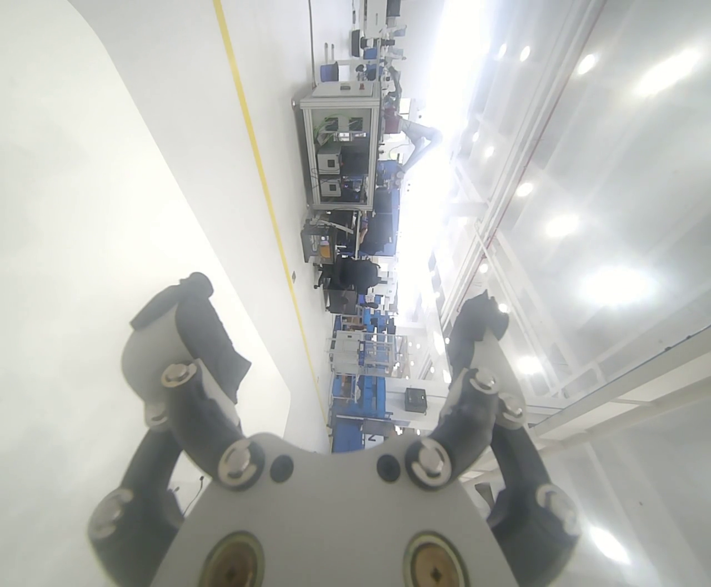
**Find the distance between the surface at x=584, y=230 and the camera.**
3.7 m

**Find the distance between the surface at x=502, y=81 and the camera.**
5.2 m

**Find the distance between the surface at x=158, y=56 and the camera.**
1.0 m

